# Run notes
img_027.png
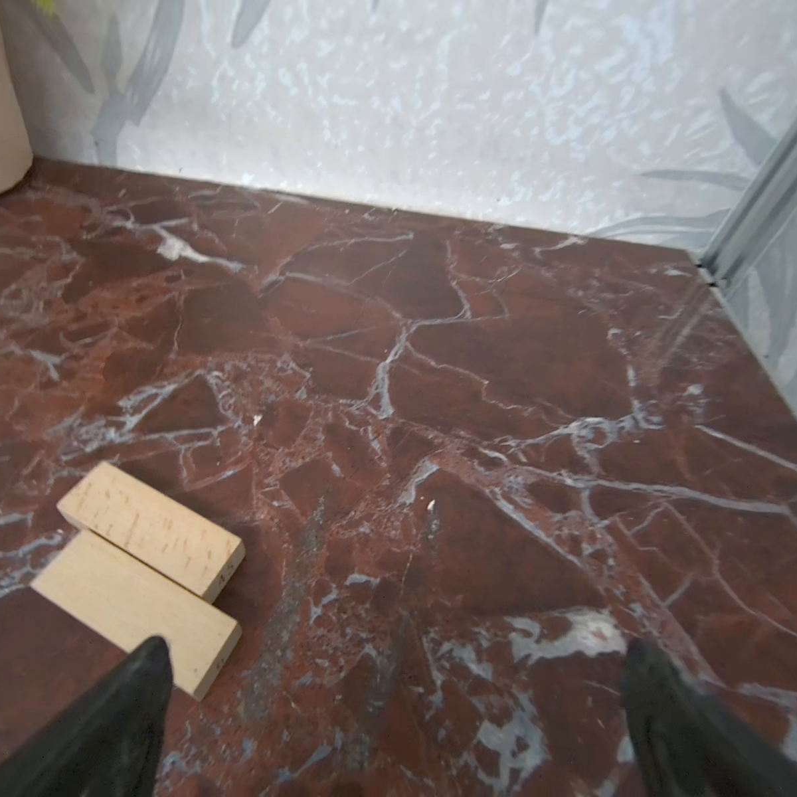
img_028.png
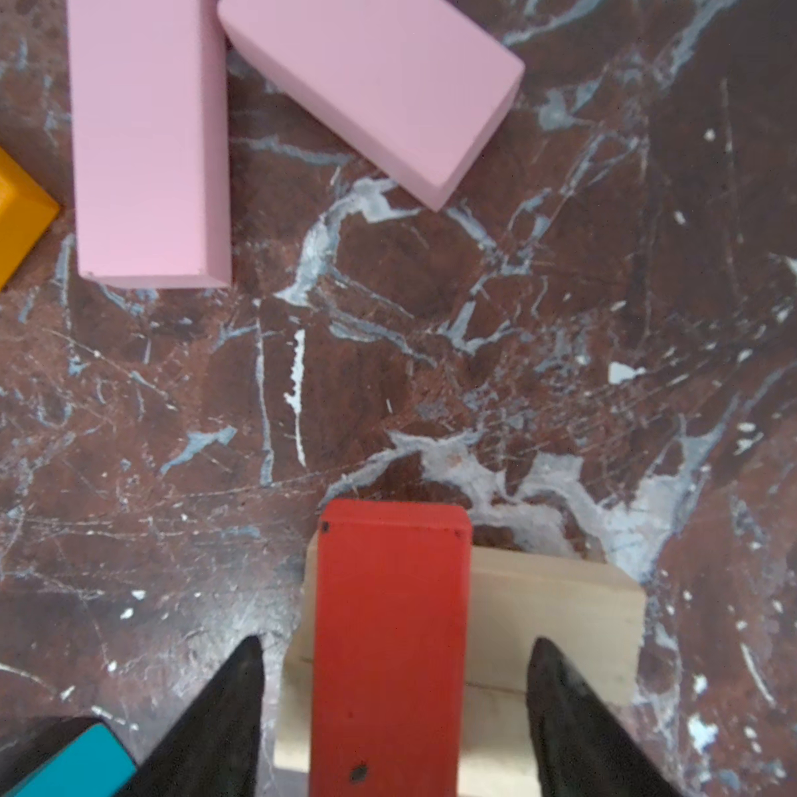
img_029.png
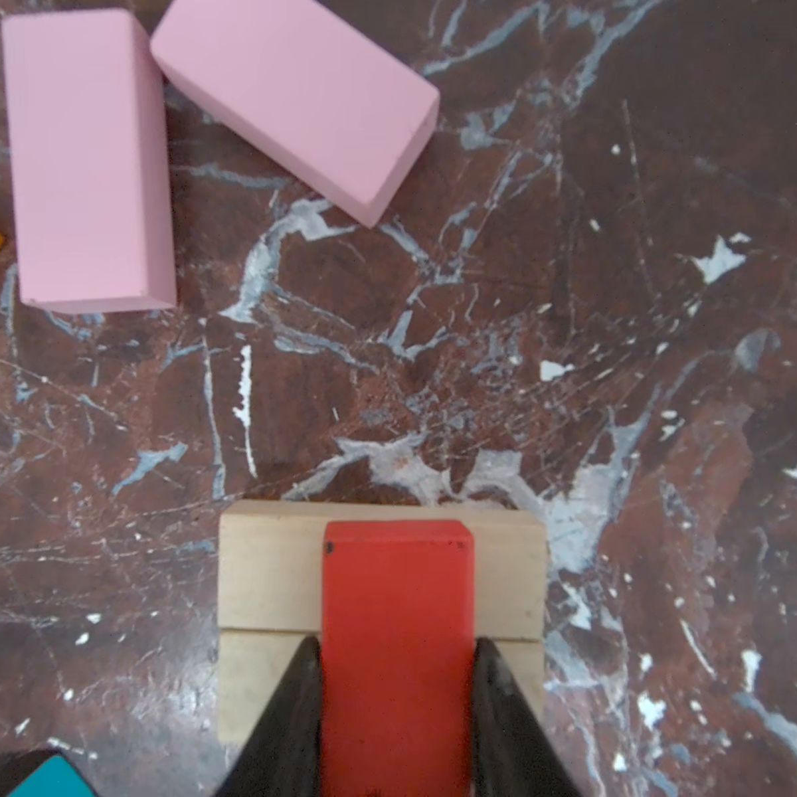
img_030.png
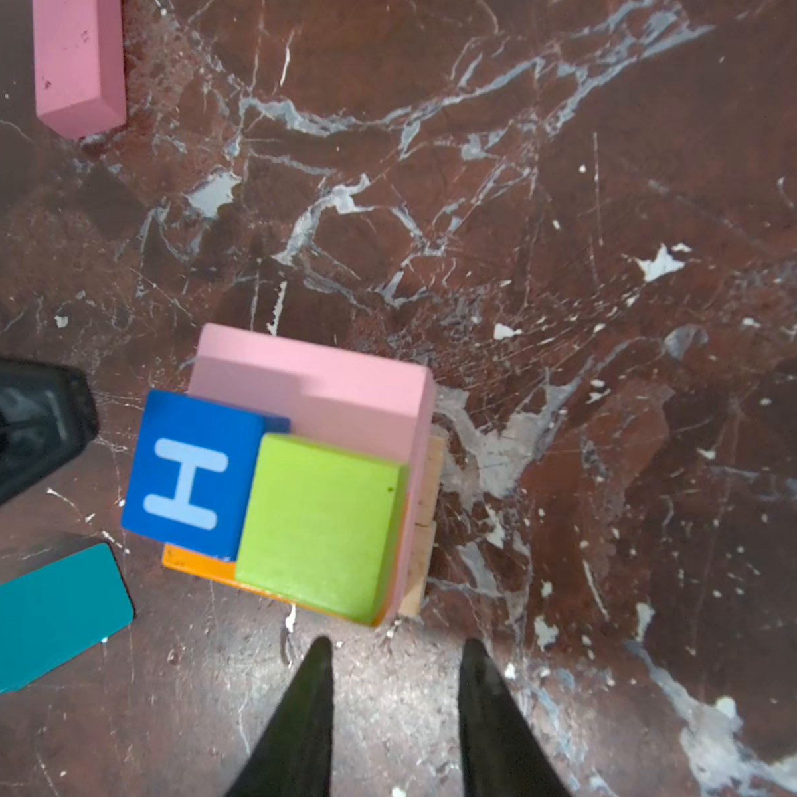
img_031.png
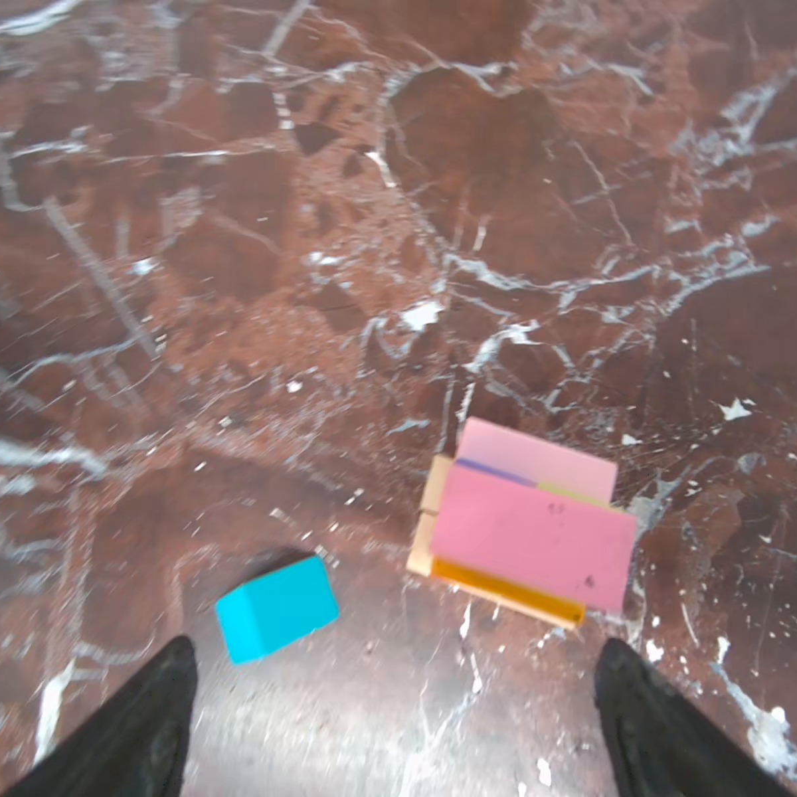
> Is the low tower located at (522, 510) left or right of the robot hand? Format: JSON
{"result": "right"}
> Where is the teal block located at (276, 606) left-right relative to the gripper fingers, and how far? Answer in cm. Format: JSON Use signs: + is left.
{"left_cm": 5.0}
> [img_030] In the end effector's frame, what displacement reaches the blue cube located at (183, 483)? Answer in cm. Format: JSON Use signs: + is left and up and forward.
{"left_cm": 4.4, "up_cm": 2.8, "forward_cm": 1.9}
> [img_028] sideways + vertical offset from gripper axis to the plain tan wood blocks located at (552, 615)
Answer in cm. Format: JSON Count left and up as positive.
{"left_cm": -3.6, "up_cm": 0.4}
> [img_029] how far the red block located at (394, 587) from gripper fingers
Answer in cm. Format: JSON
{"result_cm": 1.9}
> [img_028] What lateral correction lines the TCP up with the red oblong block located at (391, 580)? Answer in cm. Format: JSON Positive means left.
{"left_cm": -0.1}
